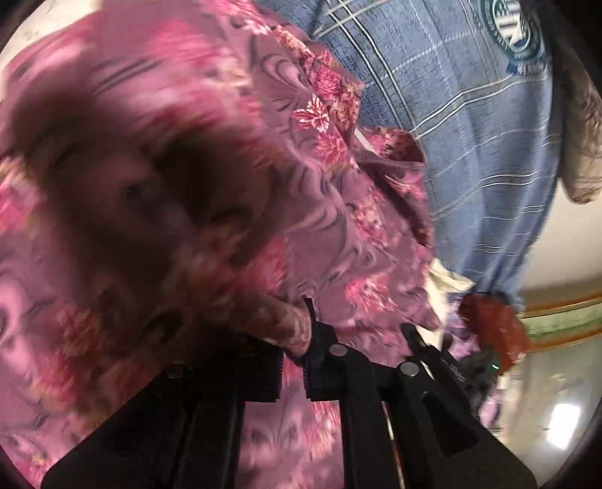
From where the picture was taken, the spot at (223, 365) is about seven centimetres away.
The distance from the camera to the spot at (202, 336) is eight centimetres.
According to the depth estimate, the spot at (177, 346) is eight centimetres from the camera.
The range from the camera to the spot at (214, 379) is six centimetres.
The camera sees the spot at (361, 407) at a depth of five centimetres.
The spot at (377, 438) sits four centimetres from the camera.
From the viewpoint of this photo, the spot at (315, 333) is nine centimetres away.
